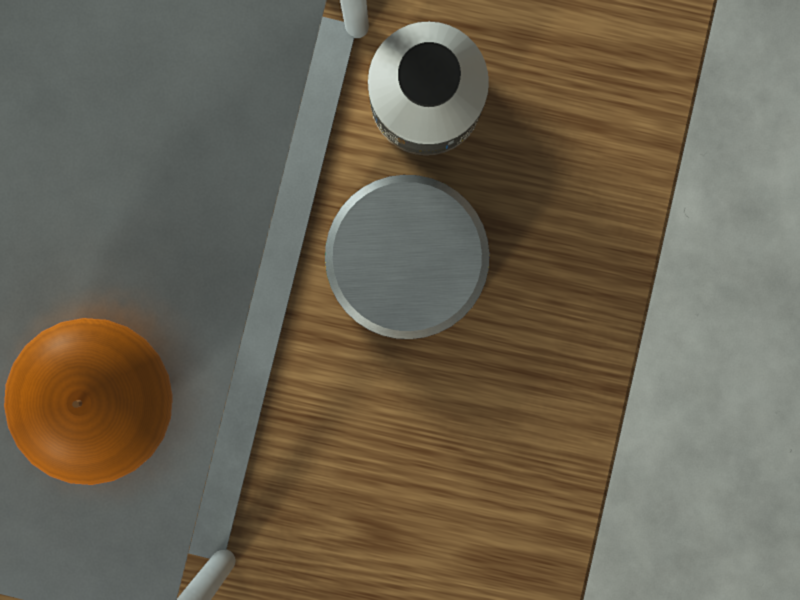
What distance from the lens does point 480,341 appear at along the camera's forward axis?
1.345m

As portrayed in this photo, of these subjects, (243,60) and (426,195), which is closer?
(243,60)

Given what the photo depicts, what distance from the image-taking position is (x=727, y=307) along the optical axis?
217.1 centimetres

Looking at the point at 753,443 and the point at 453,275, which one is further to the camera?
the point at 753,443

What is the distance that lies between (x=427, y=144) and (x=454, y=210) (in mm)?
58

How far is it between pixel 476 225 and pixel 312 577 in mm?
206

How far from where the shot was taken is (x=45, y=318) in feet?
3.345

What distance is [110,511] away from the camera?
1019mm

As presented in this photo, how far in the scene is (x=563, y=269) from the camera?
4.413 feet

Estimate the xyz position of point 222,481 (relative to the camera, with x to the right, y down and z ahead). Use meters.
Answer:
(-0.093, 0.096, 1.339)

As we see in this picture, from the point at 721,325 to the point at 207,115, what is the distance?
1.207 metres

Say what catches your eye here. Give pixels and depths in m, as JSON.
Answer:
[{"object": "can", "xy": [407, 256], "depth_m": 1.310}]

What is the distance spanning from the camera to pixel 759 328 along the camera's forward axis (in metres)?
2.171

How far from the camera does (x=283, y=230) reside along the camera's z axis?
1.340m

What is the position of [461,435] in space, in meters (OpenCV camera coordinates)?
(0.033, 0.072, 1.344)

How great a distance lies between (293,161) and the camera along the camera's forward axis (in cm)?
134.0

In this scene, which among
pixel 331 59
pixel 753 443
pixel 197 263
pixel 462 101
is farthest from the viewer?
pixel 753 443

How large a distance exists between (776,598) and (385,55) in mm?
1052
